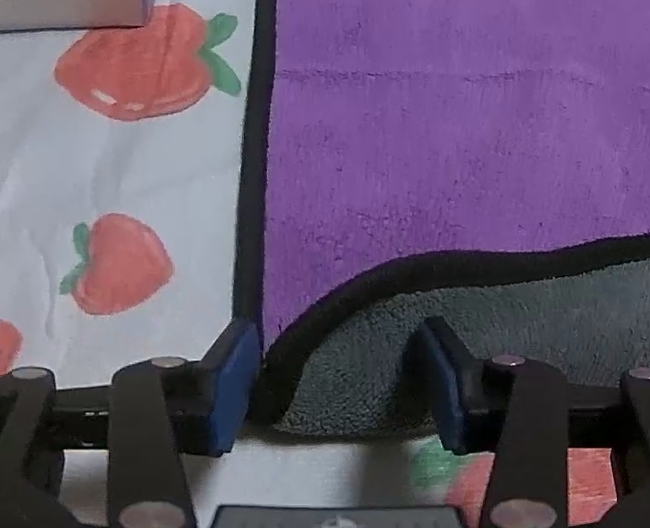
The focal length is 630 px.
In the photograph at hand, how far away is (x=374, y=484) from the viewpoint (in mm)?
161

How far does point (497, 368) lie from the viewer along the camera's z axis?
0.107 metres

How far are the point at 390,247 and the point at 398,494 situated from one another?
0.257 feet

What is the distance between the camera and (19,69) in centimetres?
23.5

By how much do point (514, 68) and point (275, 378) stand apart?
184mm

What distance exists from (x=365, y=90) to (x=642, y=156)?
0.120m

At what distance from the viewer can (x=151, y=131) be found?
0.728 feet

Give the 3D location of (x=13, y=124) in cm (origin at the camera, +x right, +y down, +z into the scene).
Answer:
(-12.1, -5.1, 21.8)

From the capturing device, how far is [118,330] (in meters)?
0.177

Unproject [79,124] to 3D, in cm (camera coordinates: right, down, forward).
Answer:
(-9.3, -5.1, 22.1)

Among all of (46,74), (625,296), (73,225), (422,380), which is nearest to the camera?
(422,380)

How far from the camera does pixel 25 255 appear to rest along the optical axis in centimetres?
18.7

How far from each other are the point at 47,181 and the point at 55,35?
0.089m

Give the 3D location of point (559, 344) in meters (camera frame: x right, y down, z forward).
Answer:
(0.064, 0.023, 0.163)

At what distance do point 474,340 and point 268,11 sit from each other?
0.183m

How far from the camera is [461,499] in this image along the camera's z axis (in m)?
0.160

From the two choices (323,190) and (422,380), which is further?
(323,190)

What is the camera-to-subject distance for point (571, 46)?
0.905 feet

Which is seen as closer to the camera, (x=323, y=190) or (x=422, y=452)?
(x=422, y=452)

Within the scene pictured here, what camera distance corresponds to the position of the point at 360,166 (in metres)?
0.217

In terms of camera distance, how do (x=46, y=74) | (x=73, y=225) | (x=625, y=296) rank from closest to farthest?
(x=625, y=296) → (x=73, y=225) → (x=46, y=74)

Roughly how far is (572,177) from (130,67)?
0.182 meters
